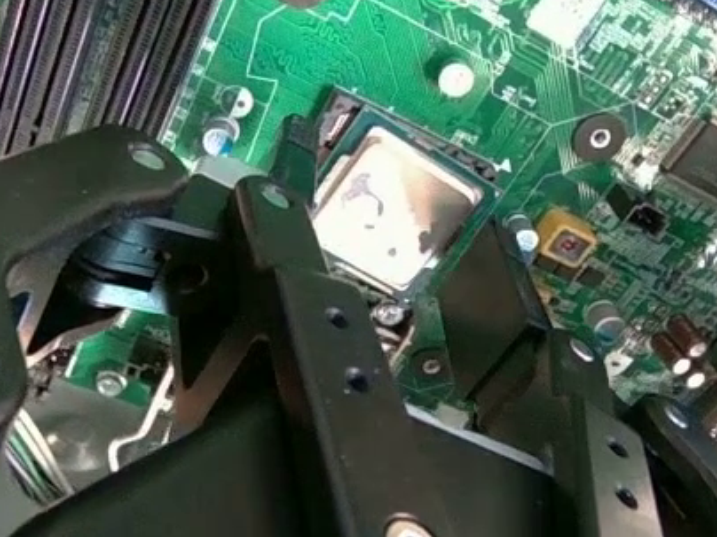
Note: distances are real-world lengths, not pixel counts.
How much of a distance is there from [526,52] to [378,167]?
4.0cm

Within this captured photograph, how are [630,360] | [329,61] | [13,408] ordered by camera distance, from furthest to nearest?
[630,360] → [329,61] → [13,408]

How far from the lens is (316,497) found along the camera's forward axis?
0.07m

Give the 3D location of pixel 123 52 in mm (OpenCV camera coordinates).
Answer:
(-48, -44, 140)

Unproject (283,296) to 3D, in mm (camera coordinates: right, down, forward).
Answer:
(-9, 3, 87)

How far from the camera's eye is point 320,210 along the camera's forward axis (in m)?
0.16

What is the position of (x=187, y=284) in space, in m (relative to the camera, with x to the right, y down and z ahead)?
(-0.026, 0.002, 0.109)

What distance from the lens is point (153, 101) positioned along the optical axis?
0.479 ft

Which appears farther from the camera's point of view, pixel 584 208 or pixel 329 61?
pixel 584 208

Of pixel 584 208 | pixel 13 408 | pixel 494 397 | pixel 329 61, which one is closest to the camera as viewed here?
pixel 13 408

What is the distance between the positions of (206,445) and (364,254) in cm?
10.0

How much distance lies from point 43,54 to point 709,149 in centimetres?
14.5

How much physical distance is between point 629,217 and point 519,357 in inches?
2.18

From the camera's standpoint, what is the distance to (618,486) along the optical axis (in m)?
0.09

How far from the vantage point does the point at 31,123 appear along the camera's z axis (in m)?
0.15

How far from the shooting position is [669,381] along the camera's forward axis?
7.89 inches

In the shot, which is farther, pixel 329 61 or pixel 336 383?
pixel 329 61

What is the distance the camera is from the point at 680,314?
186mm

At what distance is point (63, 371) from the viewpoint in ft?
0.62

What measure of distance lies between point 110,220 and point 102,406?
0.14 metres

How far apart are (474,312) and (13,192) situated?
9.0cm

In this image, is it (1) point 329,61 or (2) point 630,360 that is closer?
(1) point 329,61

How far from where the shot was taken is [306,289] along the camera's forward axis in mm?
90
